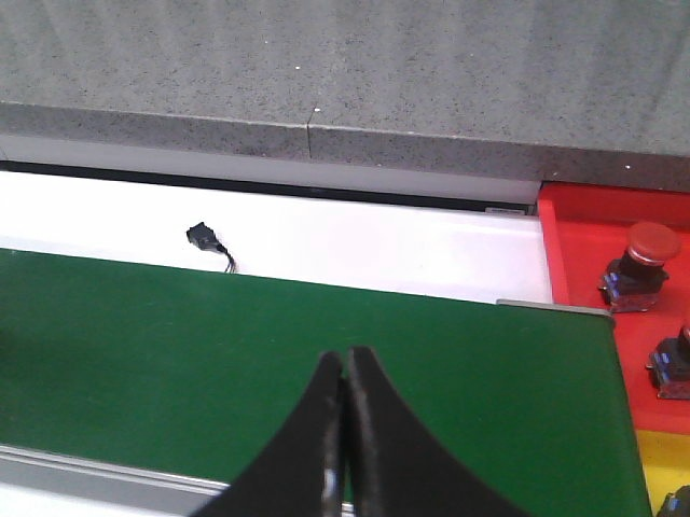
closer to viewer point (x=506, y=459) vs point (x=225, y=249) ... Point (x=506, y=459).
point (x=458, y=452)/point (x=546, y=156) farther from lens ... Point (x=546, y=156).
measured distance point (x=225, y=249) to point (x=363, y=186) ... 15.6 centimetres.
